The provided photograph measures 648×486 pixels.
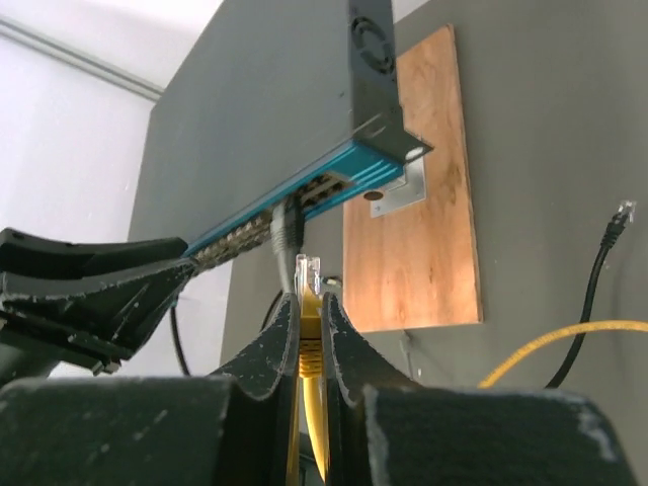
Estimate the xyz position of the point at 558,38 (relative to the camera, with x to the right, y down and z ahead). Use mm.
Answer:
(278, -246, 464)

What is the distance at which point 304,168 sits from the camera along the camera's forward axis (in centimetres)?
22.6

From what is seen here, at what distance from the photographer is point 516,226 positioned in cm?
45.5

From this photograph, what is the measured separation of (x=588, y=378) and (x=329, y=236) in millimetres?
435

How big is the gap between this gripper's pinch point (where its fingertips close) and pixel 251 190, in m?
0.145

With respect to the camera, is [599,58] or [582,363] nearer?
[582,363]

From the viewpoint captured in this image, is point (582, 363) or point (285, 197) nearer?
point (285, 197)

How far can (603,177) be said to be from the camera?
39.7cm

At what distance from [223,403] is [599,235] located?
45.6cm

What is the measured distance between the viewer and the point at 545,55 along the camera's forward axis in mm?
472

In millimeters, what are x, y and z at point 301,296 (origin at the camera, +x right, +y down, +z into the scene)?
(-8, 17, 135)

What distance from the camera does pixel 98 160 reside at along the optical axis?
33.76 inches

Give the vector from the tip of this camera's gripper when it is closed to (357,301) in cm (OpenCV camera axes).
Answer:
(5.5, 6.3, 45.7)

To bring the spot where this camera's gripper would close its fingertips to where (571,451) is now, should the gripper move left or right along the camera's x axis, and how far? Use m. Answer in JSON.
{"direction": "right", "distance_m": 0.023}

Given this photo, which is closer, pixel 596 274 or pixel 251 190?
pixel 251 190

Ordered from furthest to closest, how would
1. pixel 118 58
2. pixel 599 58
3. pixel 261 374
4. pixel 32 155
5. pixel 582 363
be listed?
pixel 118 58
pixel 32 155
pixel 599 58
pixel 582 363
pixel 261 374

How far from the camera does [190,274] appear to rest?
30.7 cm

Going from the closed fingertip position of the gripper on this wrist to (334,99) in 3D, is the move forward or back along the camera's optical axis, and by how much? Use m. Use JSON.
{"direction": "forward", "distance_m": 0.068}

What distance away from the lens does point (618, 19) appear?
420 mm

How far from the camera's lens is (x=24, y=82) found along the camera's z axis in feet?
2.574

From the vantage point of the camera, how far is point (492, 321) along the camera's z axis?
1.485 ft

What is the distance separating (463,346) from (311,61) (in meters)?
0.370

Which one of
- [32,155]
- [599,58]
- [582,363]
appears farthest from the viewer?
[32,155]

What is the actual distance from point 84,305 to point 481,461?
0.916 ft

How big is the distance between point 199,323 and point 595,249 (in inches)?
32.77

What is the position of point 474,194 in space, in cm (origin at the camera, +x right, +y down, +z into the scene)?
(19.2, -6.6, 50.5)

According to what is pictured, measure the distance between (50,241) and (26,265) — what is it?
2.3 centimetres
